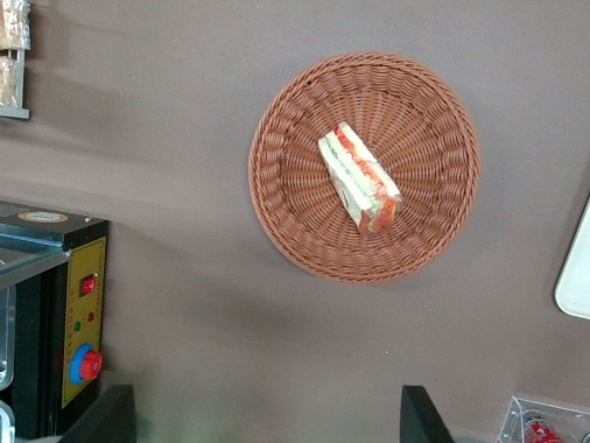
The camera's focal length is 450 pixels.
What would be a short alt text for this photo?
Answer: Overhead view of a sandwich in a round wicker basket
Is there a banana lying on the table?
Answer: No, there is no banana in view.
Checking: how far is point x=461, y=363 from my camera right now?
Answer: approx. 66.1 centimetres
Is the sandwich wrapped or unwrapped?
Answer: Wrapped in clear packaging
